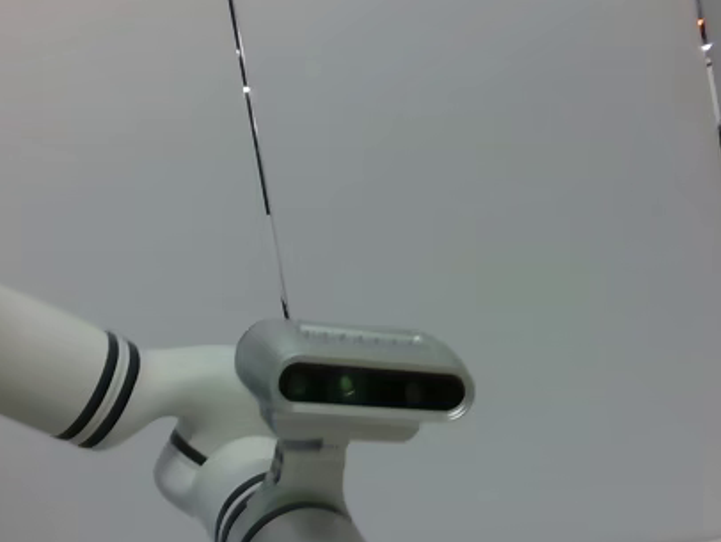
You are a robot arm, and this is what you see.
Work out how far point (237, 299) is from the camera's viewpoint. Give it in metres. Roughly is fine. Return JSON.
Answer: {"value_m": 0.88}
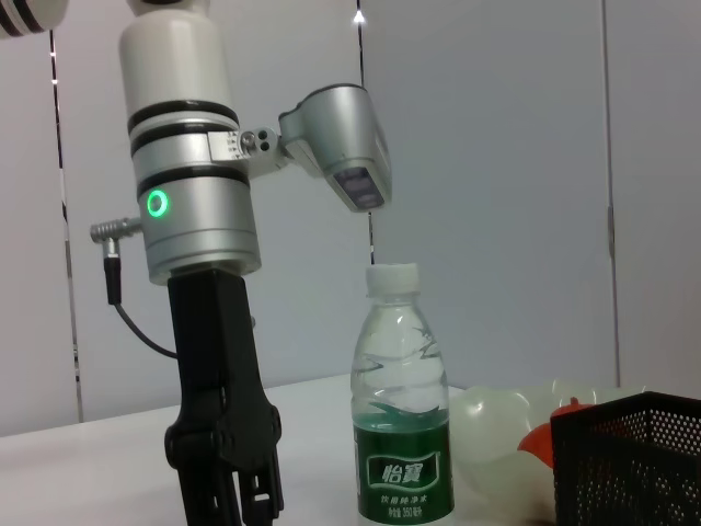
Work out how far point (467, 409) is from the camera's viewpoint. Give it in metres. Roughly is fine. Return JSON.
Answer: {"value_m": 0.57}
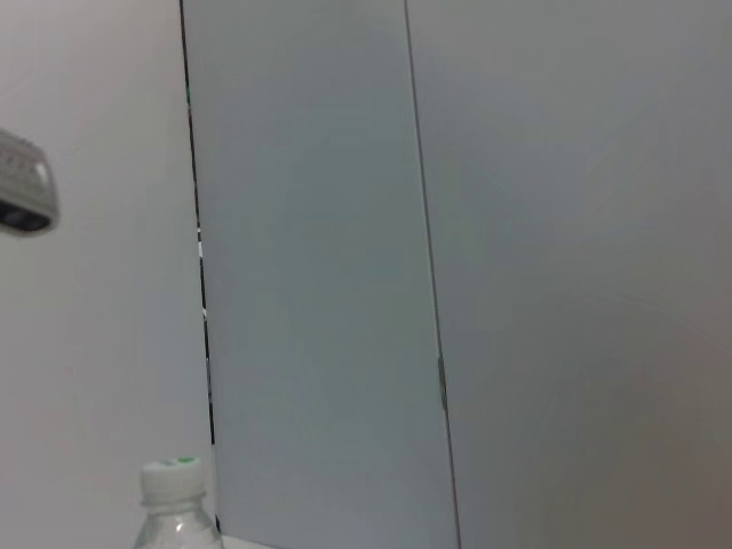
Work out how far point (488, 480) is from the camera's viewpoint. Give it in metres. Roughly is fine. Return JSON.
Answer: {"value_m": 0.61}
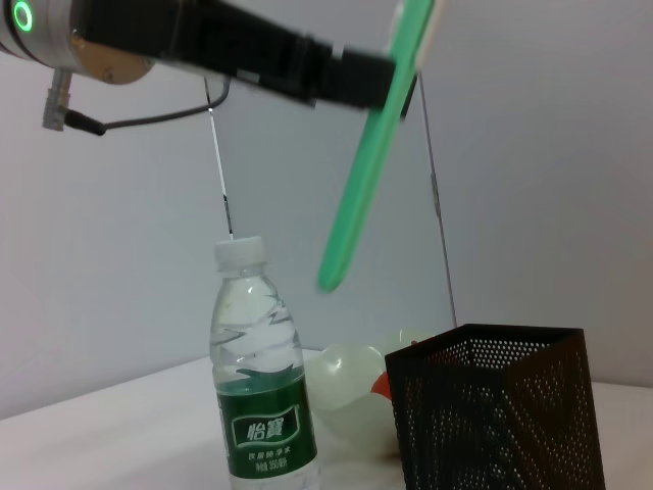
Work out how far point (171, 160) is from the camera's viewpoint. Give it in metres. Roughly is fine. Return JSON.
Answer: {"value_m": 0.92}
